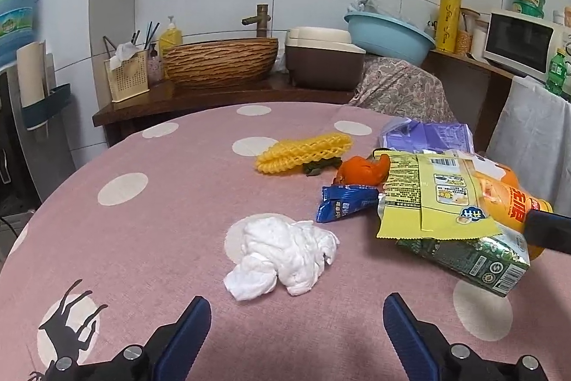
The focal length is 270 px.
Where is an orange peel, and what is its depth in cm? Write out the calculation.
Pixel: (360, 171)
Endpoints: (336, 173), (389, 168)
Size in pixels = sqrt((389 - 336)^2 + (173 - 168)^2) = 53 px
Physical size: about 5.0 cm
Depth = focal length * physical size / size in pixels = 270 * 5.0 / 53 = 25.5 cm
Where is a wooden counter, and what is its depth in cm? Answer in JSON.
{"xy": [227, 94], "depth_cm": 64.9}
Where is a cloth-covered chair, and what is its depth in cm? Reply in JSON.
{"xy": [402, 86], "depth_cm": 71.5}
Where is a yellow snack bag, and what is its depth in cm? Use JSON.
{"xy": [432, 195], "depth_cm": 19.8}
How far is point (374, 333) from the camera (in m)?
0.168
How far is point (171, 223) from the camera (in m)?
0.236
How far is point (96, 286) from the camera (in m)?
0.172
